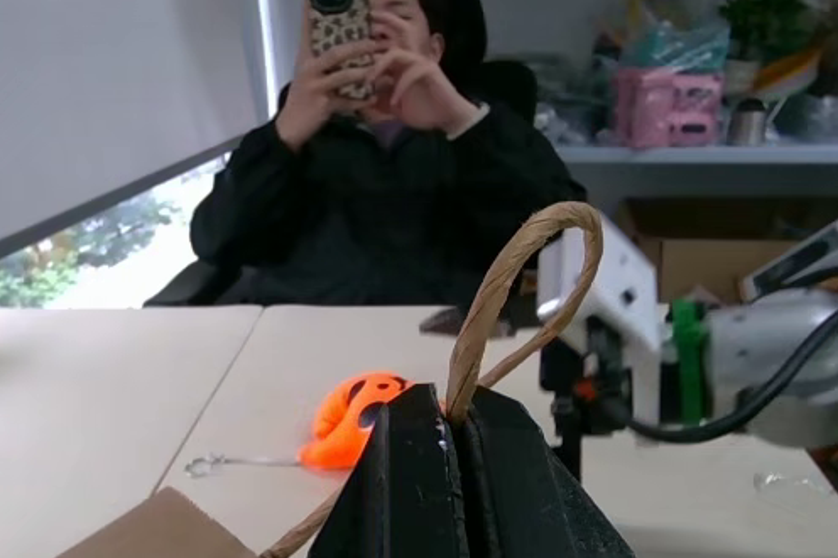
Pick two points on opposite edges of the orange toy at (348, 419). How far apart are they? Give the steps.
Real size ≈ 7.5 cm
Opposite edges: (315, 468), (381, 373)
Size in the image = sqrt((381 - 315)^2 + (468 - 373)^2) = 116 px
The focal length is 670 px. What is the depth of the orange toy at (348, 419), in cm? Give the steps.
Depth = focal length * real size / size in the image = 670 * 7.5 / 116 = 43.3 cm
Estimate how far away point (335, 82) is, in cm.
74.5
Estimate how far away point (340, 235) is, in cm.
95.1
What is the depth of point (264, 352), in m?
0.583
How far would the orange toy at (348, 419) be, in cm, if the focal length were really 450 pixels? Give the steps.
Depth = focal length * real size / size in the image = 450 * 7.5 / 116 = 29.1 cm
